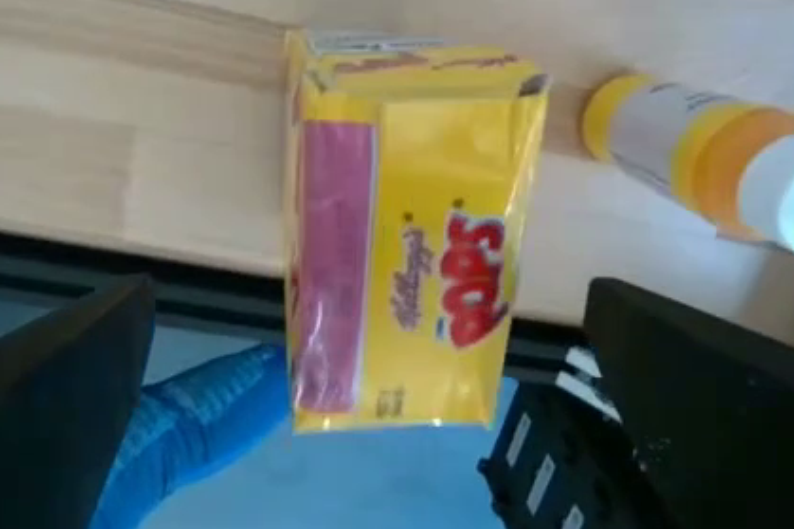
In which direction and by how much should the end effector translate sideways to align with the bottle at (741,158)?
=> Right: 9 cm.
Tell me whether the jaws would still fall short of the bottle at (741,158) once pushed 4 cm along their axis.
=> Yes.
